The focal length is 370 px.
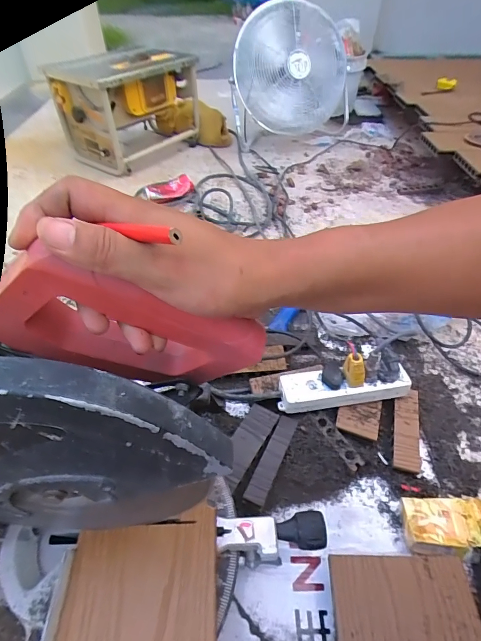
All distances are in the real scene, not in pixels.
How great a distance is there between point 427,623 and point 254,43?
4.472 feet

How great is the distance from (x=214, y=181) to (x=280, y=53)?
0.43 metres

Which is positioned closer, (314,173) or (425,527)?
(425,527)

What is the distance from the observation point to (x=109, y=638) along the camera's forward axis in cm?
32.4

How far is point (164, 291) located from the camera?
20.9 centimetres

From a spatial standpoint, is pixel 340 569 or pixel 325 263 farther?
pixel 340 569

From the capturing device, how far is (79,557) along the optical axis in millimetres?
364

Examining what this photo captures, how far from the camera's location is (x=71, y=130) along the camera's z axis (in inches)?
45.85

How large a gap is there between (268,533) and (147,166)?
112.7cm

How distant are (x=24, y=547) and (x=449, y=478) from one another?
53.4 cm

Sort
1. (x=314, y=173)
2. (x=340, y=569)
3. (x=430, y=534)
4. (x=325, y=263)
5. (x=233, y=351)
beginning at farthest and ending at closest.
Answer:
1. (x=314, y=173)
2. (x=430, y=534)
3. (x=340, y=569)
4. (x=233, y=351)
5. (x=325, y=263)

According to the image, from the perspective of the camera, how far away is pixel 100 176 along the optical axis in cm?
120.8

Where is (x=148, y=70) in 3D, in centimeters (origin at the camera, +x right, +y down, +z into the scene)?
(-25.8, -70.3, 104.7)

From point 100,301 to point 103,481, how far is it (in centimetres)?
12.7

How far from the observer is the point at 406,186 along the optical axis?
3.675 feet

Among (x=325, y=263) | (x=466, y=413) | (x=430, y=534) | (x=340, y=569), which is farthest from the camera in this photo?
(x=466, y=413)

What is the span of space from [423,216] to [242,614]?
44.6 centimetres

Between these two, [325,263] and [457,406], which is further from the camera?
[457,406]

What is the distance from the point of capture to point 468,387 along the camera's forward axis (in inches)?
24.87

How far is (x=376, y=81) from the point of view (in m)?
1.57

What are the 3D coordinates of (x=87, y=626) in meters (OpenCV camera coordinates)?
(-0.135, 0.272, 0.330)

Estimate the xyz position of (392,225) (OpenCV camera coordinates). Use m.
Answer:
(0.108, -0.068, 0.265)

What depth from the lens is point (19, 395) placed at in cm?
19.0
